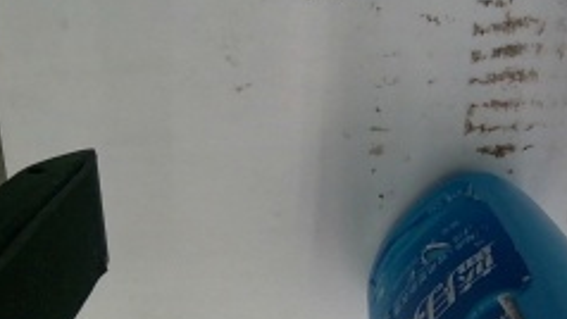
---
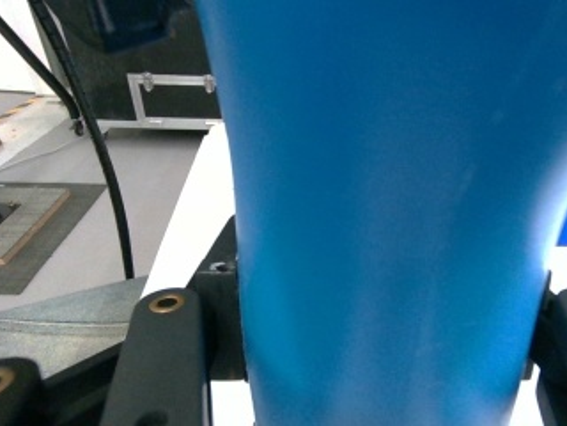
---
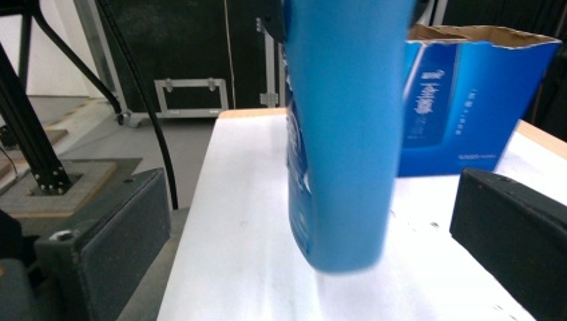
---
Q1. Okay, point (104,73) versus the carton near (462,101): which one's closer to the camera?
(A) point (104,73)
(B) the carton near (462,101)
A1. B

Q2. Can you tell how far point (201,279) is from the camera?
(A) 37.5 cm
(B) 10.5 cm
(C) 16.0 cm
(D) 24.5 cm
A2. D

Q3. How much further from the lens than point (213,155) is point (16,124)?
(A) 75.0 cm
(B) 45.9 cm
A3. A

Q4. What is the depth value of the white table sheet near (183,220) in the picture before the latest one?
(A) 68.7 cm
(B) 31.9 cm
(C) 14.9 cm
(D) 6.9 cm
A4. B

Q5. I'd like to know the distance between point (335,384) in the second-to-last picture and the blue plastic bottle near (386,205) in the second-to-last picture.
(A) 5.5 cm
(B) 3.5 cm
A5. B

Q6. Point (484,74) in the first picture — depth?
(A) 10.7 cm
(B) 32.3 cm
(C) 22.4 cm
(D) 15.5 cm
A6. C

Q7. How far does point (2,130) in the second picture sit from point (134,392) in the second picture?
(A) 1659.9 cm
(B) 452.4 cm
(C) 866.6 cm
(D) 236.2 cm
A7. D

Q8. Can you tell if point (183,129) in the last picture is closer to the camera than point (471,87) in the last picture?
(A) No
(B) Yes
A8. A

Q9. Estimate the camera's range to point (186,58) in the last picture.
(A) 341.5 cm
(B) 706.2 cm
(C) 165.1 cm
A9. C

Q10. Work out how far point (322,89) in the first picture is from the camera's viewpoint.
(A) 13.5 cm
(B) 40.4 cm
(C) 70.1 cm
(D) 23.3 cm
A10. D

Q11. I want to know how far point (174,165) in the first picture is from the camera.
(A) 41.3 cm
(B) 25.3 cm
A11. B

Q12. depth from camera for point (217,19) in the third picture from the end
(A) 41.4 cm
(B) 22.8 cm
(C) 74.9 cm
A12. B

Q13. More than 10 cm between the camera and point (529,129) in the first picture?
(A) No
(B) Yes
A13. B

